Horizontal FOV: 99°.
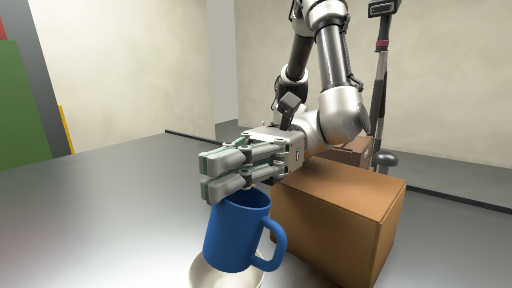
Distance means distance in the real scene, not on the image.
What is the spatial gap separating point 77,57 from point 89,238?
2.198 meters

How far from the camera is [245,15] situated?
13.837ft

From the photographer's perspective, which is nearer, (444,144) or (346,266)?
(346,266)

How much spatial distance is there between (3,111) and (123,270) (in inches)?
52.35

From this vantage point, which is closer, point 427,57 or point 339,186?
point 339,186

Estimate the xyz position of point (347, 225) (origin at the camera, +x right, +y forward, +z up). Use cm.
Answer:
(12.4, 29.5, -11.1)

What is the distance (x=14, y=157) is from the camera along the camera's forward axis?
114.8 centimetres

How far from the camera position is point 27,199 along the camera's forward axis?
0.572 m

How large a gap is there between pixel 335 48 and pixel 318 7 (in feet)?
0.334

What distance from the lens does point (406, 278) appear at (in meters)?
0.339

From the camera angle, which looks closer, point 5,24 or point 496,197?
point 5,24

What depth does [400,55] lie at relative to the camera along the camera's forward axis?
2.990 meters

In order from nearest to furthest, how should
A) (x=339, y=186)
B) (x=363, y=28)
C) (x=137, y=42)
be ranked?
1. (x=339, y=186)
2. (x=137, y=42)
3. (x=363, y=28)

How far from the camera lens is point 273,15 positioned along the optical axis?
12.770 ft

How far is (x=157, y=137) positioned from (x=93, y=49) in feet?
5.231

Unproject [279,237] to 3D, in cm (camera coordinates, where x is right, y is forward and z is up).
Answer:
(2.5, 22.9, -9.8)

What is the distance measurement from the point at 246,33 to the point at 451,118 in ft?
11.871

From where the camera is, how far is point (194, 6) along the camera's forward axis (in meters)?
2.817

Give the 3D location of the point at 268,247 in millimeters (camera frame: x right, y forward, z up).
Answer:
(23, 403, -192)

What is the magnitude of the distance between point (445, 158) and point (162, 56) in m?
3.930

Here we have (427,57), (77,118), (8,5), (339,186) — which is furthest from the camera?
(427,57)

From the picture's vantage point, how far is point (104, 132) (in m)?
2.221

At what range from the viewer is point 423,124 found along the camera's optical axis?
303.6 centimetres
